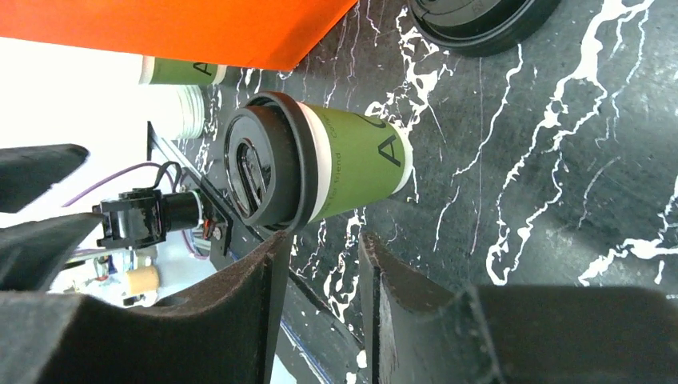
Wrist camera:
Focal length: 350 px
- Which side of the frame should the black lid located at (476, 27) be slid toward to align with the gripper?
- Left
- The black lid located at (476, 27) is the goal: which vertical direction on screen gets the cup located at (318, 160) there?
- Up
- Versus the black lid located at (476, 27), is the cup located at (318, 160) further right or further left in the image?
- Left
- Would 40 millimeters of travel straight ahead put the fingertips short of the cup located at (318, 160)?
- Yes
